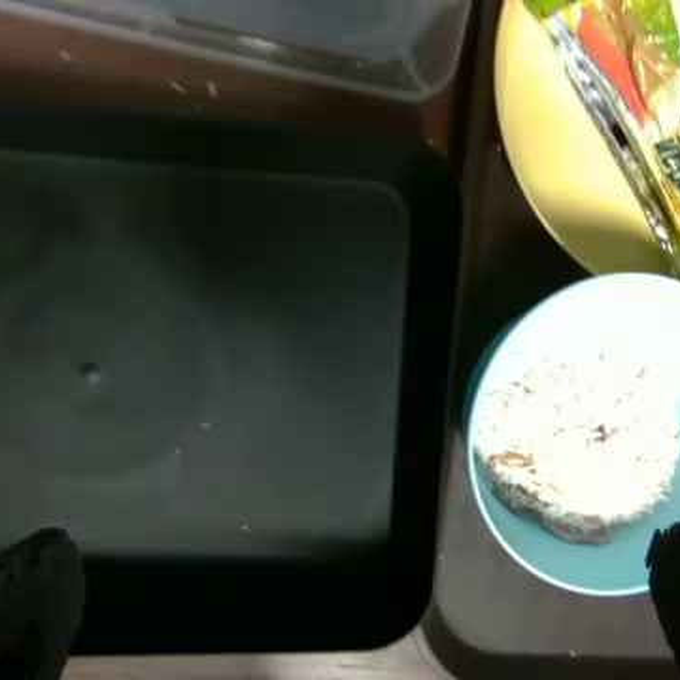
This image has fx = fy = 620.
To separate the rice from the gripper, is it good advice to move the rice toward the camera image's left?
no
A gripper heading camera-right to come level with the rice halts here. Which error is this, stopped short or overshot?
stopped short
